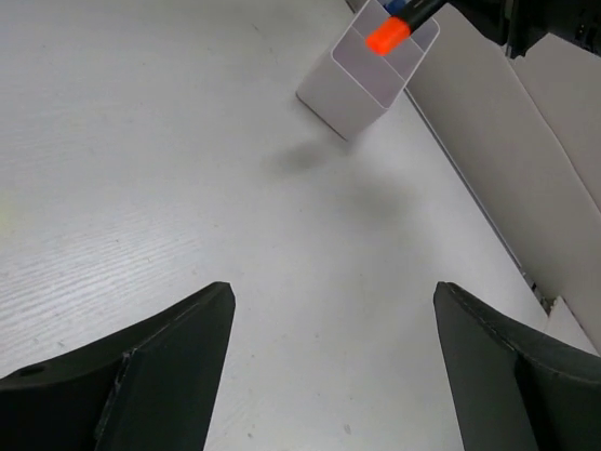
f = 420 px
How far ahead of your fingertips is the orange-ended black highlighter, counting only the way the gripper faces in cm? No need to be exact. Don't use digits.
=> Thirty-three centimetres
Say whether the arm needs to shift left or right to align with the orange-ended black highlighter.
=> Right
